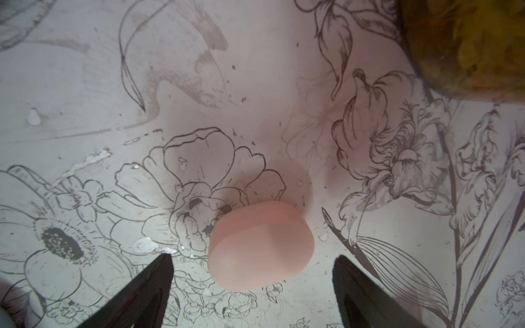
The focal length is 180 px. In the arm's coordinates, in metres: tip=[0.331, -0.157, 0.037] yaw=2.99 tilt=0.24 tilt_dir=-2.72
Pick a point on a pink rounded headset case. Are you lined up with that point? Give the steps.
Pink rounded headset case: pixel (260, 245)
Spot straight below the gripper: (252, 258)
Offset right in the image ≈ 0.004 m
Offset up in the image ≈ 0.008 m
Image right, in the arm's axes = (cos(yaw), sin(yaw)) = (cos(2.99), sin(2.99)) = (-0.989, 0.151)
Image up, in the arm's axes = (-sin(yaw), cos(yaw)) = (-0.151, -0.989)
Move = offset right · image right + offset up · image up = 0.004 · (-0.989, 0.151) + 0.008 · (-0.151, -0.989) = (-0.005, -0.007) m
Target = tip + move = (0.331, -0.157) + (-0.005, -0.007) = (0.326, -0.164) m
Distance to move = √((-0.005)² + (-0.007)²) = 0.009 m
Lined up (within 0.02 m)? 0.009 < 0.02, so yes
